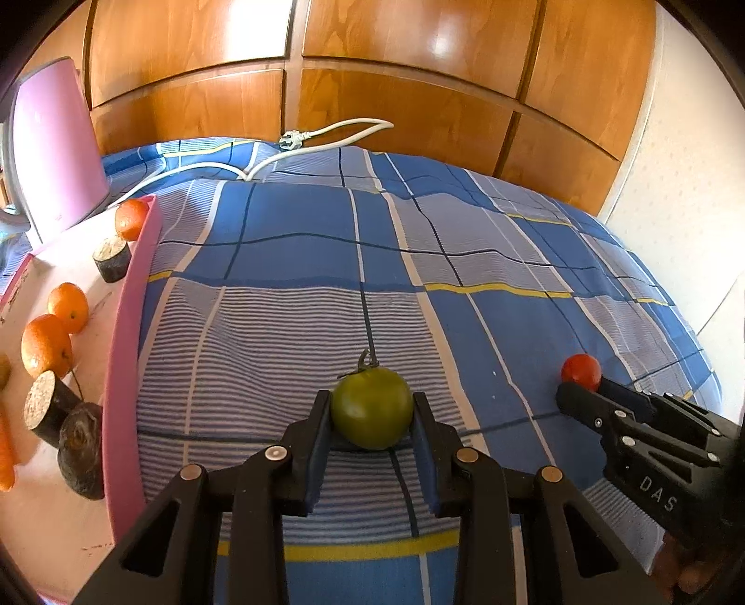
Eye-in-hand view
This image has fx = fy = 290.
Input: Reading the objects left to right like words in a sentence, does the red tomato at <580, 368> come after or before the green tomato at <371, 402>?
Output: After
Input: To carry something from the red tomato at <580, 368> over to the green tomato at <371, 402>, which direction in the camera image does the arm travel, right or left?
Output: Left
